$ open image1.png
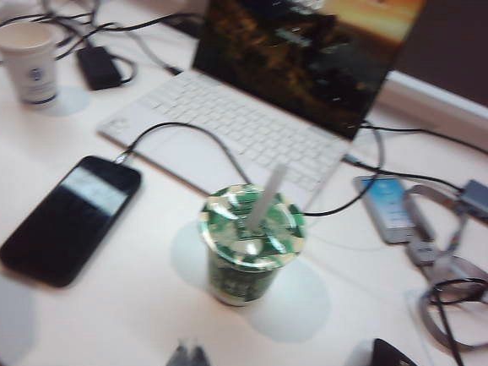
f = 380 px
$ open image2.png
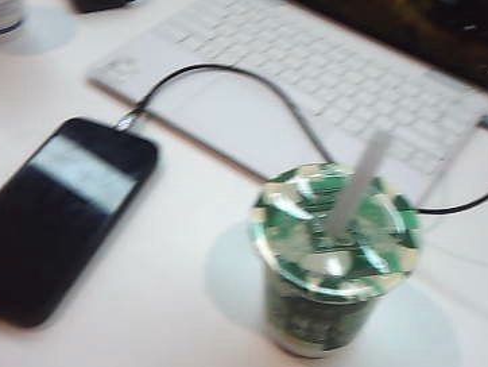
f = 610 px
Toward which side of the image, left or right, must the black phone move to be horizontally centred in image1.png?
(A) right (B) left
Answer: A
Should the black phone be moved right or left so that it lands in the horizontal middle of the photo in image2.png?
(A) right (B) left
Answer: A
